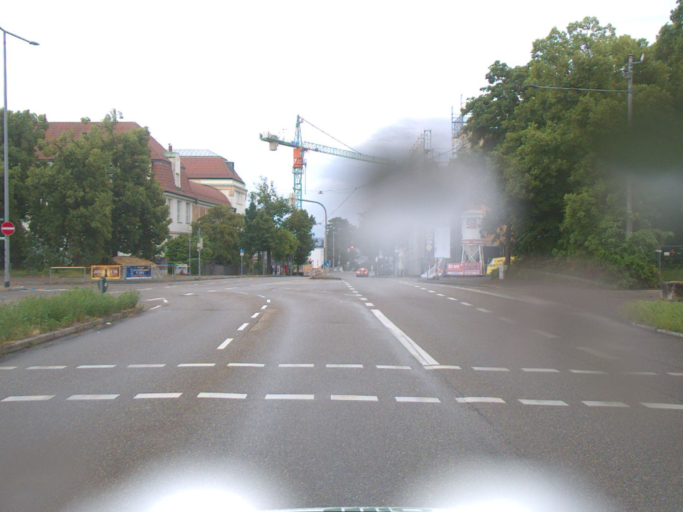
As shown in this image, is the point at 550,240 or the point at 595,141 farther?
the point at 550,240

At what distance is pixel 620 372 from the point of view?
9.83 m

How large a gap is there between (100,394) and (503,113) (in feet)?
136

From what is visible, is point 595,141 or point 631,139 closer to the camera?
point 631,139

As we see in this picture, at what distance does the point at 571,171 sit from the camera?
37184 mm

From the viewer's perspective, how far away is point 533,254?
4499 centimetres

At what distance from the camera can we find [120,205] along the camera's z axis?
5786 centimetres

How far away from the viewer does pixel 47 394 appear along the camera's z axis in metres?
7.78

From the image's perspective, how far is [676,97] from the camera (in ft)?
67.7

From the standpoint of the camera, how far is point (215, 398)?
7290mm

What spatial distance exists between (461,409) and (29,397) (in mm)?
4665

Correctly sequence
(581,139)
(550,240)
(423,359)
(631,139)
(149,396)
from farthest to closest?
(550,240), (581,139), (631,139), (423,359), (149,396)

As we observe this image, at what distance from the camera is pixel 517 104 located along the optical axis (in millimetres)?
46287

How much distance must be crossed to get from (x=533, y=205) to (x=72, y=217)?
1239 inches

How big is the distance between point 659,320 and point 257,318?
31.7 ft

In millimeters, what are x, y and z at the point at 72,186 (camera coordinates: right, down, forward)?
(-19206, -4757, 49189)

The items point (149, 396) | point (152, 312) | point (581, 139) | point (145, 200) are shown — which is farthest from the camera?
point (145, 200)

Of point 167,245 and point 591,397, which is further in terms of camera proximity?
point 167,245

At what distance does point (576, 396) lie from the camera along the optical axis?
7811 millimetres

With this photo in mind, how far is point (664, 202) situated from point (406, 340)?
3305 centimetres

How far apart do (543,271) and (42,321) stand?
33561 mm

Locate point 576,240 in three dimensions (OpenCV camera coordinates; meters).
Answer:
(12.93, -0.82, 37.89)

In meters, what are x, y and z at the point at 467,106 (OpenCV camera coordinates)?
(8.58, -9.70, 46.77)
